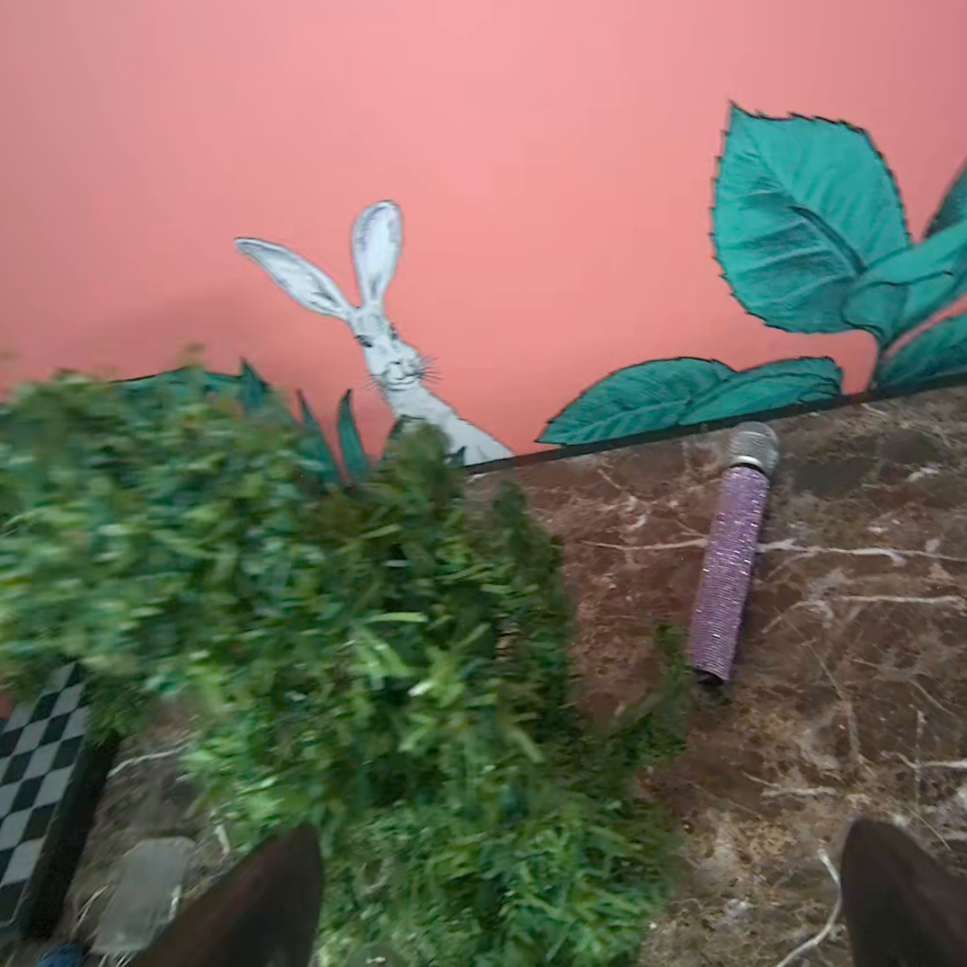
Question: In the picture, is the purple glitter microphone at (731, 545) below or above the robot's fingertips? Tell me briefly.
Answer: In the picture, the purple glitter microphone at (731, 545) is above the robot's fingertips.

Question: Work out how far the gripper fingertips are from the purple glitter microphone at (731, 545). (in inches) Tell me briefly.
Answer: Distance is 17.0 in.

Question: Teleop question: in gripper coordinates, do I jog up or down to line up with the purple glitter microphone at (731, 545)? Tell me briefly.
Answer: It's down.

